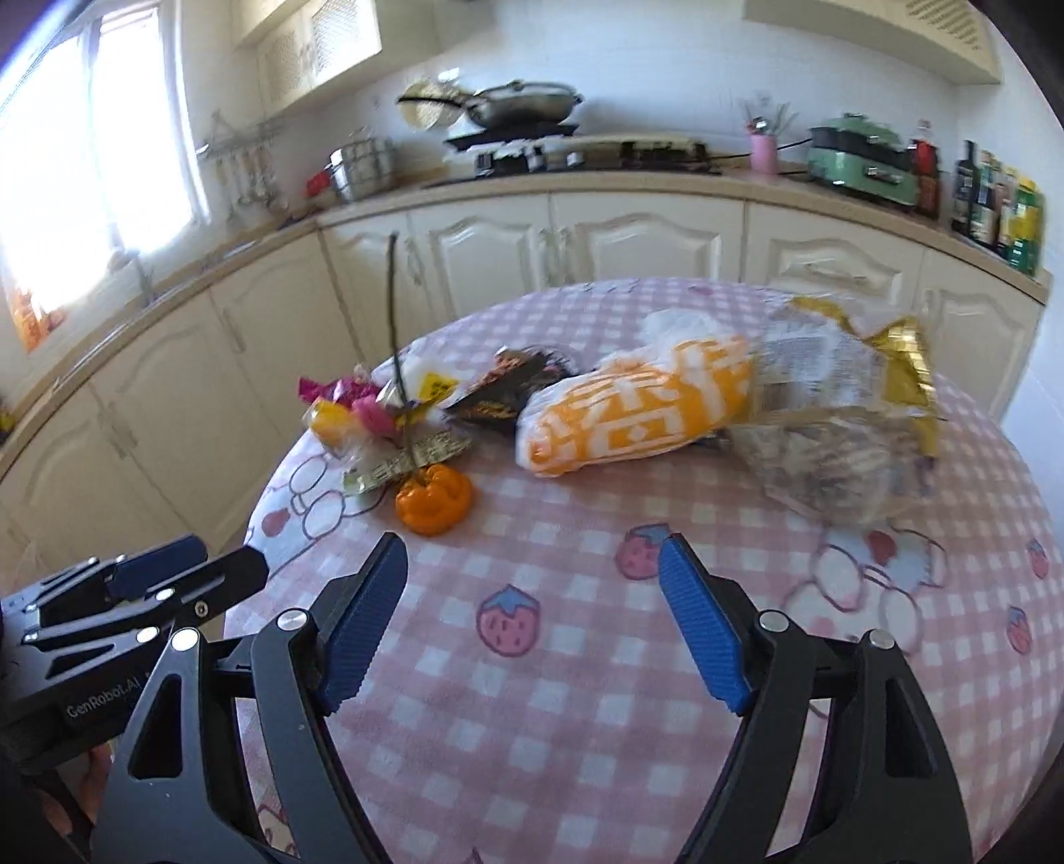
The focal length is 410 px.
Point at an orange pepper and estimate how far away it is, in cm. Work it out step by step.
Pixel: (433, 505)
Edges: (400, 520), (469, 480)
Size in the image = √((469 - 400)² + (520 - 480)²) = 80 px
Real size ≈ 4.1 cm
Depth = focal length · real size / size in the image = 410 · 4.1 / 80 = 21.0 cm
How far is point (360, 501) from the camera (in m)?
0.219
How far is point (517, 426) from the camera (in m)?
0.235
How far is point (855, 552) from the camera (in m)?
0.146
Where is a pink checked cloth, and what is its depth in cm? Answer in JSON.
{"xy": [533, 715], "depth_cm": 12.3}
